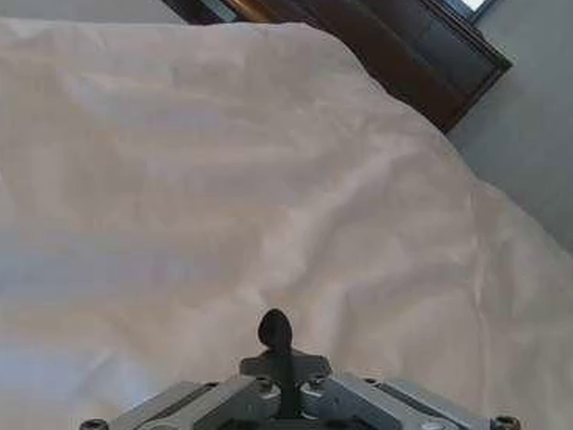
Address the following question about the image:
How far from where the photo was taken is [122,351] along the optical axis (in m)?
0.276

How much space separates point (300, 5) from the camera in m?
2.885

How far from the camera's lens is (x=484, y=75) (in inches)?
110.45

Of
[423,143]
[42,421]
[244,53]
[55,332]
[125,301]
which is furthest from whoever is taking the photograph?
[423,143]

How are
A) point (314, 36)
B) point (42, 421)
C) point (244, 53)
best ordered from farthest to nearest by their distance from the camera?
point (314, 36)
point (244, 53)
point (42, 421)

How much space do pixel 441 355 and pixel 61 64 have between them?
363mm

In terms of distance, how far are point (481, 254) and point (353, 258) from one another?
0.348m

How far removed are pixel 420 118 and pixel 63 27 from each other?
3.262ft

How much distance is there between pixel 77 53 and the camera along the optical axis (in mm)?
449

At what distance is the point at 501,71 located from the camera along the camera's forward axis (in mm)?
2786

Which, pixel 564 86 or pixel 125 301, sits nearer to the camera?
pixel 125 301

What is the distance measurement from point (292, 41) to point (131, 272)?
0.875 m

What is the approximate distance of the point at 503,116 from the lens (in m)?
3.280

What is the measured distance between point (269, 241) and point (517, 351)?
1.078 ft

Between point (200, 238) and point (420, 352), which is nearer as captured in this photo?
point (200, 238)

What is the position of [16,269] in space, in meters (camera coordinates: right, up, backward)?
(-0.118, -0.024, -0.261)

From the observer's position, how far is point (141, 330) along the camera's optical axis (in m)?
0.294

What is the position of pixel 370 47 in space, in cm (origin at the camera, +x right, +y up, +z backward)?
(38.3, 76.5, -287.5)

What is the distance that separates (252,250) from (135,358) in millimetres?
174

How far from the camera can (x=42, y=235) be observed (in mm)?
285

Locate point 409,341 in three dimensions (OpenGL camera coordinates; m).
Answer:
(0.095, -0.099, -0.486)

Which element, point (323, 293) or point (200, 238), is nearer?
point (200, 238)

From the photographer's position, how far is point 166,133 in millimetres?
470
